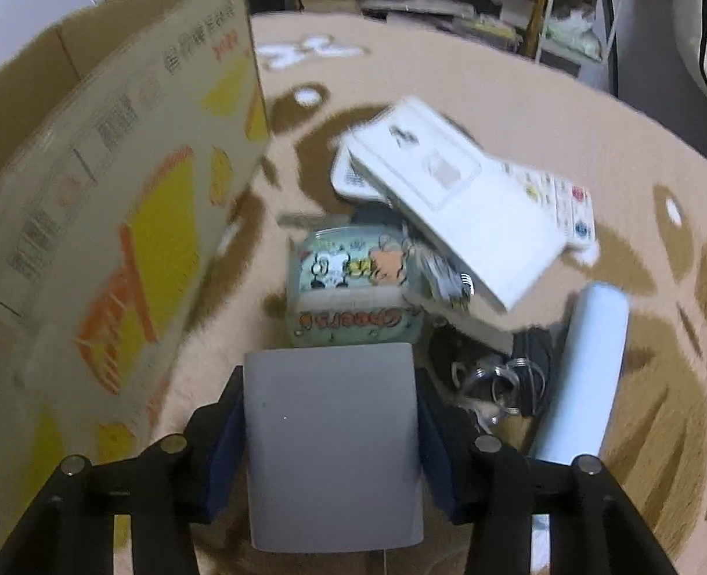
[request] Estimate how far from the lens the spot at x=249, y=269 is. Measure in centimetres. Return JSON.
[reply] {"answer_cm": 16.4}
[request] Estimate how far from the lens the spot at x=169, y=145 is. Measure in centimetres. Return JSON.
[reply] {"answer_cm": 10.6}
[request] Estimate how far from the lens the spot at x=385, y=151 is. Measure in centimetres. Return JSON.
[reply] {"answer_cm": 15.8}
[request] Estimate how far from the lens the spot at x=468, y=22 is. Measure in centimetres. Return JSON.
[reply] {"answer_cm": 74.0}
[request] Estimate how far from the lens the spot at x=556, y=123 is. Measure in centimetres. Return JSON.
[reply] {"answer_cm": 23.1}
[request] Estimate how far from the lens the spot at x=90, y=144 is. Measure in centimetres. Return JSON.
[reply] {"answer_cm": 7.0}
